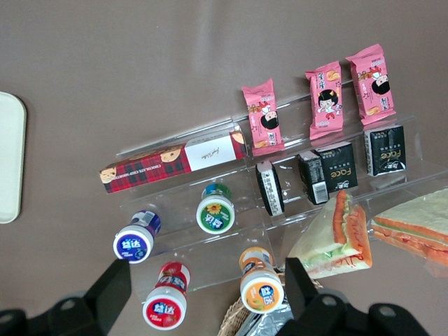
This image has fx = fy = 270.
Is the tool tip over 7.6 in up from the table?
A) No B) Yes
B)
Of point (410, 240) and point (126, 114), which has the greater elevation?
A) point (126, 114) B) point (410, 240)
B)
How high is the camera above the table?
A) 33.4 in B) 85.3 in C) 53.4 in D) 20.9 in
D)
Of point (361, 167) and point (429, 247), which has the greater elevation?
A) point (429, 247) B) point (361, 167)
A)
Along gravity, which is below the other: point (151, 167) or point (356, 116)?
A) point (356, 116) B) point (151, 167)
A)
